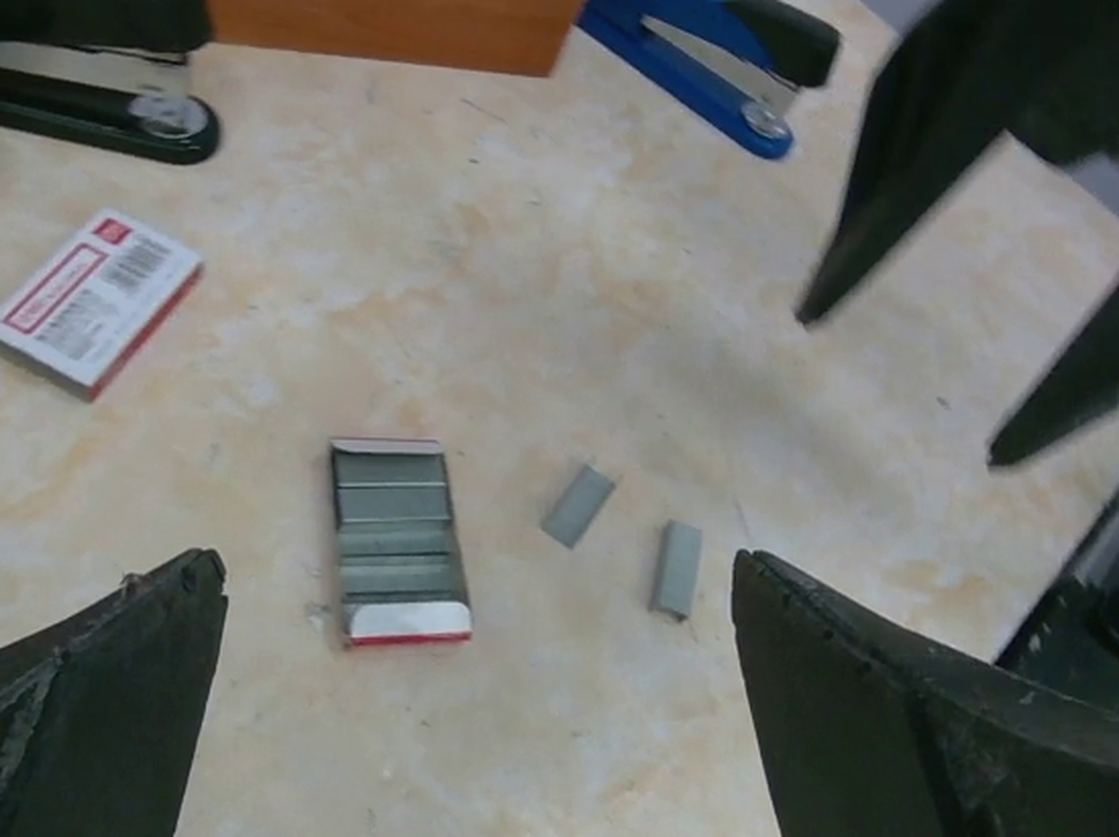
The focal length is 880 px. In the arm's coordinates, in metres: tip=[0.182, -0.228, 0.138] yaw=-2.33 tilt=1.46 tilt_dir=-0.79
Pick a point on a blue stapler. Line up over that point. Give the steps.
Blue stapler: pixel (708, 43)
Where the gripper would land: (348, 765)
Error right in the image ≈ 0.153 m
Error up in the image ≈ 0.372 m
Image right, in the arm's axes = (cos(yaw), sin(yaw)) = (cos(-2.33), sin(-2.33)) = (-0.688, -0.725)
Image up, in the arm's axes = (-sin(yaw), cos(yaw)) = (0.725, -0.688)
Move = error right × image right + error up × image up = 0.153 × (-0.688, -0.725) + 0.372 × (0.725, -0.688) = (0.164, -0.367) m
Goal = tip + move = (0.182, -0.228) + (0.164, -0.367) = (0.346, -0.595) m
Length of the move = √(0.164² + (-0.367)²) = 0.402 m
Lined up before moving (within 0.02 m)? 0.402 ≥ 0.02, so no
